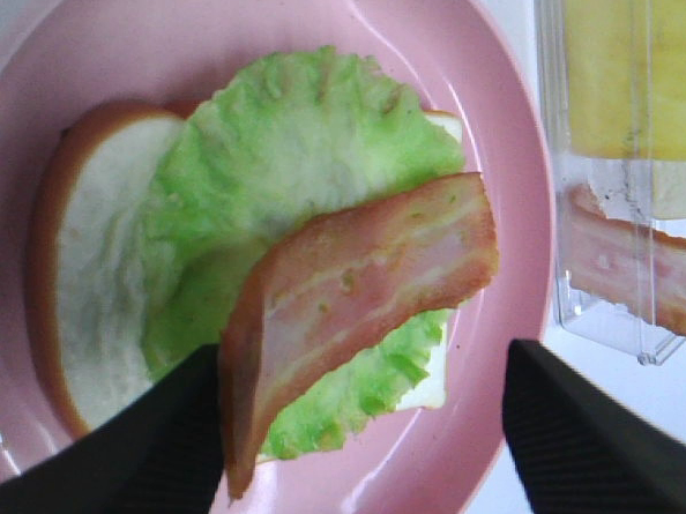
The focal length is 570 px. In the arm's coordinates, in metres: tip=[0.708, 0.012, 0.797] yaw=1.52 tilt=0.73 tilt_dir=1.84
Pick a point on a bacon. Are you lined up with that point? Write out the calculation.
Bacon: at (358, 285)
Spot straight below the gripper: (280, 340)
Gap right in the image: about 0.028 m
Gap up in the image: about 0.010 m
Image right, in the arm's axes = (cos(yaw), sin(yaw)) = (cos(1.52), sin(1.52)) = (0.051, 0.999)
Image up, in the arm's axes = (-sin(yaw), cos(yaw)) = (-0.999, 0.051)
Move = gap right * image right + gap up * image up = 0.028 * (0.051, 0.999) + 0.010 * (-0.999, 0.051) = (-0.009, 0.028) m
New position = tip + move = (0.708, 0.012) + (-0.009, 0.028) = (0.699, 0.040) m
Length of the move = sqrt((-0.009)^2 + 0.028^2) = 0.029 m
Lined up (within 0.02 m)? 0.029 >= 0.02, so no
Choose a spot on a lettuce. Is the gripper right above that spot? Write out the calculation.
Lettuce: at (289, 154)
Spot straight below the gripper: (280, 340)
Gap right in the image: about 0.010 m
Gap up in the image: about 0.048 m
Image right, in the arm's axes = (cos(yaw), sin(yaw)) = (cos(1.52), sin(1.52)) = (0.051, 0.999)
Image up, in the arm's axes = (-sin(yaw), cos(yaw)) = (-0.999, 0.051)
Move = gap right * image right + gap up * image up = 0.010 * (0.051, 0.999) + 0.048 * (-0.999, 0.051) = (-0.047, 0.012) m
New position = tip + move = (0.708, 0.012) + (-0.047, 0.012) = (0.661, 0.024) m
Length of the move = sqrt((-0.047)^2 + 0.012^2) = 0.049 m
Lined up (within 0.02 m)? 0.049 >= 0.02, so no
